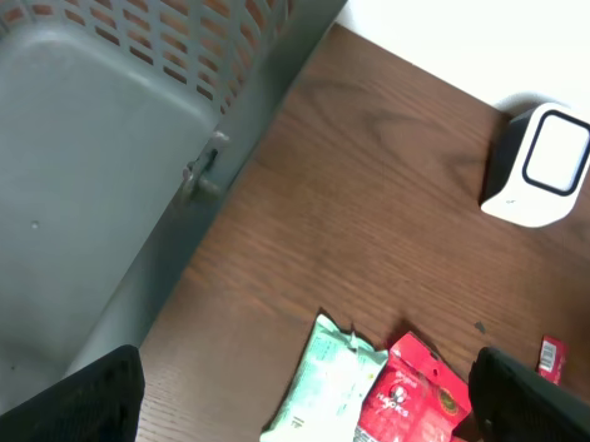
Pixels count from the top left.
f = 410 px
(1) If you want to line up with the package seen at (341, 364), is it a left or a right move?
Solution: right
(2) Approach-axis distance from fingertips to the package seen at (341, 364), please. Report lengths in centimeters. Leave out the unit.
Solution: 22.7
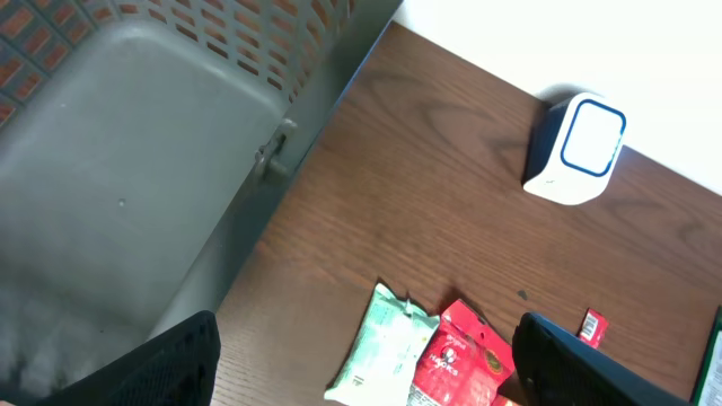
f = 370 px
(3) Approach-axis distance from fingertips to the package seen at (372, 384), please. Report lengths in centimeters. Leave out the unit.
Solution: 18.8
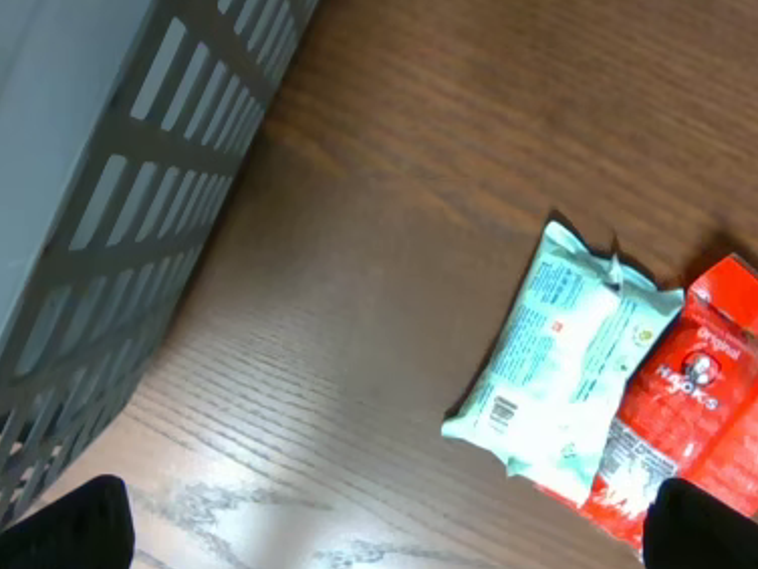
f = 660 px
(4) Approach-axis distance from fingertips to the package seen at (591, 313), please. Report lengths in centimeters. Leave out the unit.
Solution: 23.2
